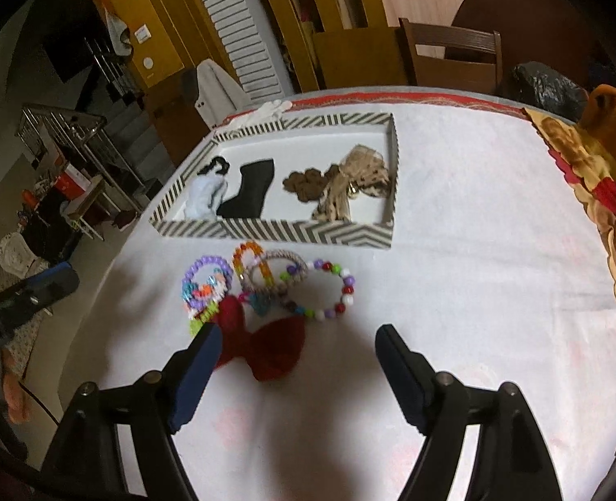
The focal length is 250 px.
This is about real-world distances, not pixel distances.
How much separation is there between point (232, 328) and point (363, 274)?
128 millimetres

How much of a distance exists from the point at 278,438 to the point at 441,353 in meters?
0.145

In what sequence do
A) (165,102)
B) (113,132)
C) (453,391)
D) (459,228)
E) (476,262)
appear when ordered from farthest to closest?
1. (113,132)
2. (165,102)
3. (459,228)
4. (476,262)
5. (453,391)

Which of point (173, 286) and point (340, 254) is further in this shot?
point (173, 286)

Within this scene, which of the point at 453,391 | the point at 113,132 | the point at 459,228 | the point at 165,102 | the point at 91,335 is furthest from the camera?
the point at 113,132

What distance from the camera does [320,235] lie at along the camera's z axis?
0.241 m

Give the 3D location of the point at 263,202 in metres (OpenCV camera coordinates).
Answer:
(-0.057, -0.061, 0.312)

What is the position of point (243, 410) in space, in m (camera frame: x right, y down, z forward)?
(-0.053, 0.134, 0.174)

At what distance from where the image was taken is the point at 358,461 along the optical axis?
132 mm

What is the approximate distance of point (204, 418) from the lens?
0.174 meters

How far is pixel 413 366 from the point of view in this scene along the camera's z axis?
76mm

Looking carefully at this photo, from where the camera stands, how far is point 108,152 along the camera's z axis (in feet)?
5.409

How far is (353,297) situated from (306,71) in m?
1.062

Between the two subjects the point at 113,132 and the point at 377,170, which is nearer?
the point at 377,170

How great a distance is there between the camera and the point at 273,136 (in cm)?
40.9

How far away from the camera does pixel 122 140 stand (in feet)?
6.539

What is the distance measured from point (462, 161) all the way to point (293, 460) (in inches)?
15.22

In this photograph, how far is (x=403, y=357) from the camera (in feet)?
0.269

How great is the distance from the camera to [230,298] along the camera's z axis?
232 mm

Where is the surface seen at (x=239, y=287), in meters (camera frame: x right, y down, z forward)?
(-0.070, 0.038, 0.249)

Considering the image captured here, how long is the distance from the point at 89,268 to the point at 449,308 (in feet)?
9.248

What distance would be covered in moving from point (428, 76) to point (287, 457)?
1024 mm
